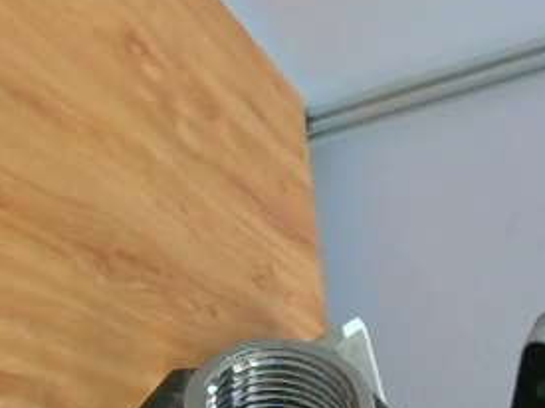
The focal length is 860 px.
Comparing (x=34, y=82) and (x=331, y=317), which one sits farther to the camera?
(x=331, y=317)

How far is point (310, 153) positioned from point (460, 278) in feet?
0.847

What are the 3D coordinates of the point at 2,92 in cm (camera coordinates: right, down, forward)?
(-15.3, -6.2, 49.5)

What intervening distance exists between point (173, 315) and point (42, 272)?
14.3 centimetres

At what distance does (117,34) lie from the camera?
0.642 meters

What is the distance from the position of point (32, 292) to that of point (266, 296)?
13.03 inches

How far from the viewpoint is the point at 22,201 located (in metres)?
0.482

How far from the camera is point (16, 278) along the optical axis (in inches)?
18.02

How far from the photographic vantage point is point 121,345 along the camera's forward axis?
533 millimetres

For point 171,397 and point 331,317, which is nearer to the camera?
point 171,397

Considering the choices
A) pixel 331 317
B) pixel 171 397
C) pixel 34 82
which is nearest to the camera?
pixel 171 397

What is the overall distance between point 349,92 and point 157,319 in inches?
21.23

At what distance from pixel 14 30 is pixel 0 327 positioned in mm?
186

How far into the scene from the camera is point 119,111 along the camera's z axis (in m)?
0.614

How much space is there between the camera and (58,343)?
1.561 feet

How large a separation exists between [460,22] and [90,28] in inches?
19.23

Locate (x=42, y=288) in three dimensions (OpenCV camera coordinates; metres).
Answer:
(-0.129, 0.048, 0.477)

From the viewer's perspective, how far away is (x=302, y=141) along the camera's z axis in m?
0.992

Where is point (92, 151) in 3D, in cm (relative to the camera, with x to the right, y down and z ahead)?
(-11.8, -3.3, 56.6)

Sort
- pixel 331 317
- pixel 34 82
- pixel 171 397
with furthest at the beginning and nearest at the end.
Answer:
pixel 331 317 > pixel 34 82 > pixel 171 397

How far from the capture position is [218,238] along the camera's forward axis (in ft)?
2.335

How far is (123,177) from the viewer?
0.593 m
